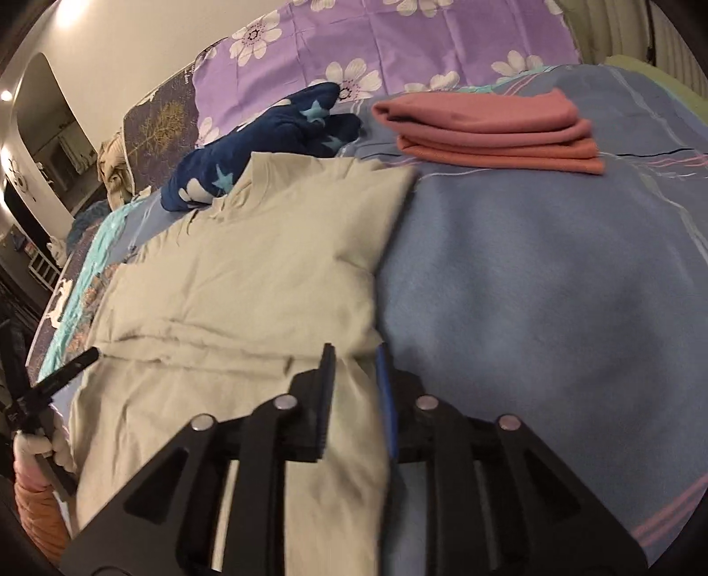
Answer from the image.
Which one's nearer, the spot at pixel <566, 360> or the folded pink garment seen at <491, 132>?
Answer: Closer: the spot at pixel <566, 360>
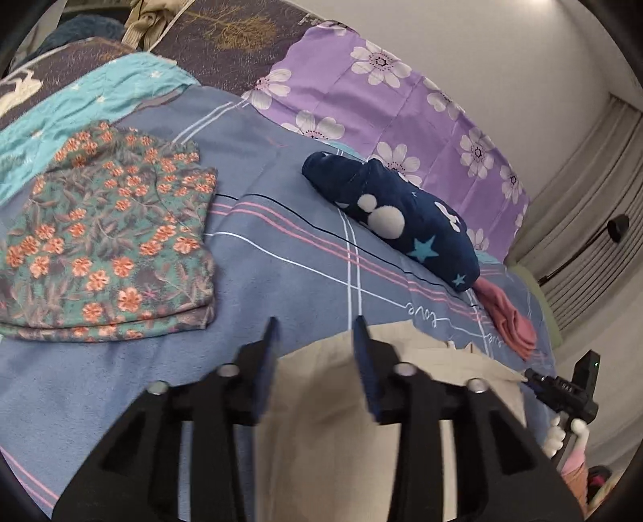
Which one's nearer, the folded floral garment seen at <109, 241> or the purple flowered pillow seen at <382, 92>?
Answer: Closer: the folded floral garment
